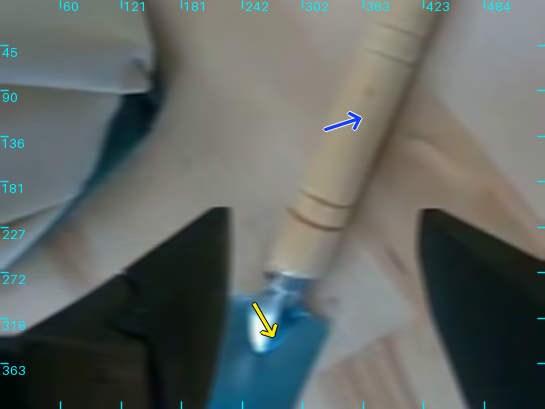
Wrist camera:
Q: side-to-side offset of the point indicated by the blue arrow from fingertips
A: Right by 11 millimeters.
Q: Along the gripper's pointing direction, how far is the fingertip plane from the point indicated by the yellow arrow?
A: ~28 millimeters.
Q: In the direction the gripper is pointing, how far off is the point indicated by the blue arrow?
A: ~36 millimeters.
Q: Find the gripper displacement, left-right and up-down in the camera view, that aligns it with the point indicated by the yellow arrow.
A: Left by 12 millimeters, then down by 51 millimeters.
